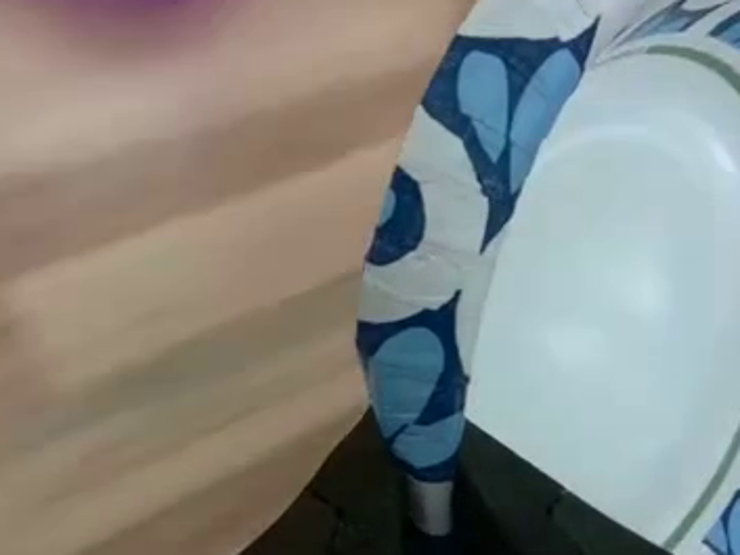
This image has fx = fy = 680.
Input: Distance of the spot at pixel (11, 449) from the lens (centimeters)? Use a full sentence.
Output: The camera sees the spot at pixel (11, 449) at a depth of 24.0 cm.
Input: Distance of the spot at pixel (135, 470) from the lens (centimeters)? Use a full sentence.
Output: The camera sees the spot at pixel (135, 470) at a depth of 25.8 cm.
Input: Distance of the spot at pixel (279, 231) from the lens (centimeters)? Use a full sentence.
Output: The camera sees the spot at pixel (279, 231) at a depth of 28.1 cm.
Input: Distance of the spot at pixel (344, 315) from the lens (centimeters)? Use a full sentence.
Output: The camera sees the spot at pixel (344, 315) at a depth of 29.4 cm.
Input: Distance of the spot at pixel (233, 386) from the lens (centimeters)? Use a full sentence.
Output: The camera sees the spot at pixel (233, 386) at a depth of 27.4 cm.
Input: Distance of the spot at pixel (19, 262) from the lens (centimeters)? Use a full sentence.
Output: The camera sees the spot at pixel (19, 262) at a depth of 24.0 cm.
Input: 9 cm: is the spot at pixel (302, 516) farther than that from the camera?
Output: No.
